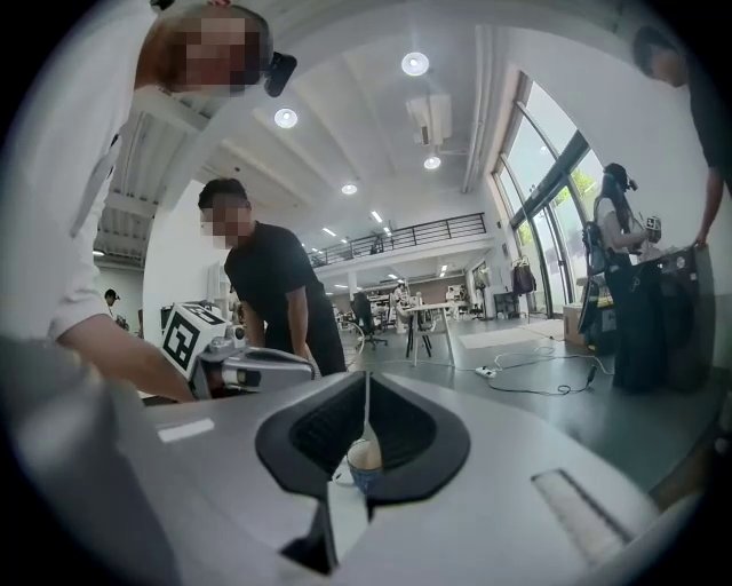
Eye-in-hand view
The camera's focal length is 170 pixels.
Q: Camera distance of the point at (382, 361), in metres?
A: 2.48 m
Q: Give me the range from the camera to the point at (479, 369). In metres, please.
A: 1.54 m
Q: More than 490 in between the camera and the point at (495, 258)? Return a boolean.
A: false
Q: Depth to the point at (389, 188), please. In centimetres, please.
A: 601 cm
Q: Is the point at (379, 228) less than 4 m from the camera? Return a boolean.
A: false
